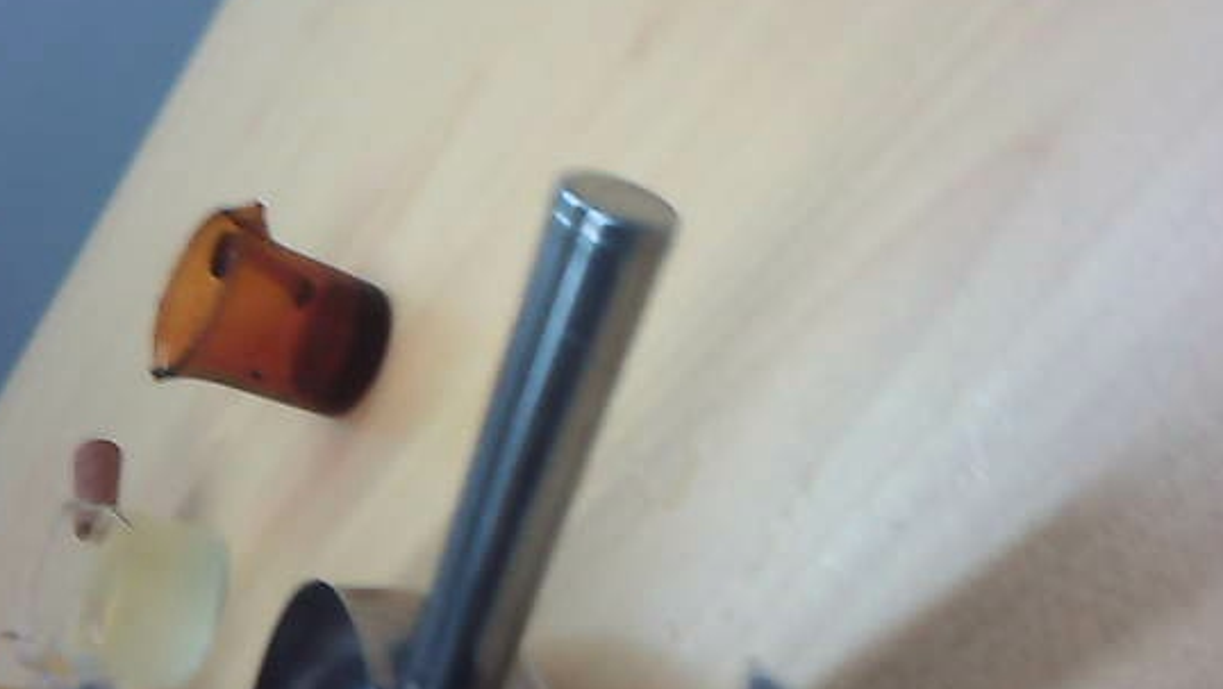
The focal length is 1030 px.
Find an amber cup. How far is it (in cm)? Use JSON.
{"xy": [271, 314], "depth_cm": 32.9}
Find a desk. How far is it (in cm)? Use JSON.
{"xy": [880, 94], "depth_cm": 22.0}
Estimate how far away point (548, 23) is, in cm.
34.2
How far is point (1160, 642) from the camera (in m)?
0.148
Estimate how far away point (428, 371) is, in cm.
32.7
